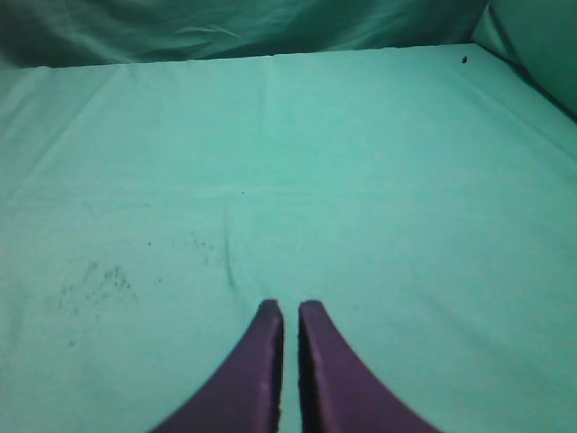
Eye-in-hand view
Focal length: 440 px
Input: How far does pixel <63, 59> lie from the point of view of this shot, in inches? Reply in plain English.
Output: I'd estimate 28.4 inches.
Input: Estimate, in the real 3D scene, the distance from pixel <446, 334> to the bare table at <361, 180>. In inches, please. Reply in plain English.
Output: approx 6.6 inches
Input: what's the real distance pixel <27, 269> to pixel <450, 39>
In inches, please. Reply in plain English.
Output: roughly 25.2 inches
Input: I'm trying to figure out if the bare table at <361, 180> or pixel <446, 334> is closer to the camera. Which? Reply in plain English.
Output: Closer: pixel <446, 334>
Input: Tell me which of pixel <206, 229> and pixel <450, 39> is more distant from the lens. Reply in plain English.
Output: Probably pixel <450, 39>.
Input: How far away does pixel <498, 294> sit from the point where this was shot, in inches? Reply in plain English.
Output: Its depth is about 11.4 inches.
